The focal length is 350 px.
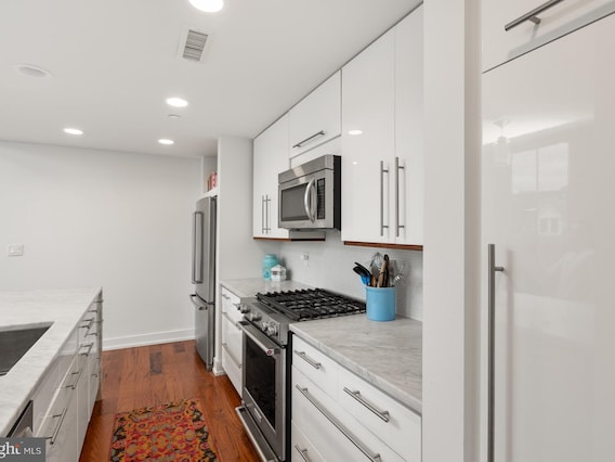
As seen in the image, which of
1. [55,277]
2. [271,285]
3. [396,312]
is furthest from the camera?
[55,277]

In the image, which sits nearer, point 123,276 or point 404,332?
point 404,332

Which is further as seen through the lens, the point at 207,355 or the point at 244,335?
the point at 207,355

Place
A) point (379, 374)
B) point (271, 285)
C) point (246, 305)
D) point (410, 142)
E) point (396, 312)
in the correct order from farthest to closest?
point (271, 285), point (246, 305), point (396, 312), point (410, 142), point (379, 374)

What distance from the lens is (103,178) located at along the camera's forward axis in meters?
4.29

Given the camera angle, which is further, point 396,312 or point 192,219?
point 192,219

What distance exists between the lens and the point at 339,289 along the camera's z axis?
8.72ft

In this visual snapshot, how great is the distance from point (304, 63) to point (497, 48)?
1.40 m

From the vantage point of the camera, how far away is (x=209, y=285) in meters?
3.55

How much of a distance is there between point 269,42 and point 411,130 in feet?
2.85

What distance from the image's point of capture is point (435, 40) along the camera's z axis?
94 centimetres

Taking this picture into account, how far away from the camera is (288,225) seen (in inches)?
99.9

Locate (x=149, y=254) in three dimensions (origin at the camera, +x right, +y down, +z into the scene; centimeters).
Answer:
(-196, 29, 449)

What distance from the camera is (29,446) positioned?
1.11 meters

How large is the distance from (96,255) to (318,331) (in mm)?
3619

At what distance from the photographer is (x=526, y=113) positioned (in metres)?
0.74

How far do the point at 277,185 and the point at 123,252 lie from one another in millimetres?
2509

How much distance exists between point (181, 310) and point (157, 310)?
0.28 meters

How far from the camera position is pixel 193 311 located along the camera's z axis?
468 cm

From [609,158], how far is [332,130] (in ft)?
5.45

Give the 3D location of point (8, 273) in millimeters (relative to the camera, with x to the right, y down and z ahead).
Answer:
(-3262, 466, 3965)

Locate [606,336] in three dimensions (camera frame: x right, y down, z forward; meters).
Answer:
(0.53, 0.19, 0.61)

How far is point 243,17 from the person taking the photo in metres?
1.59
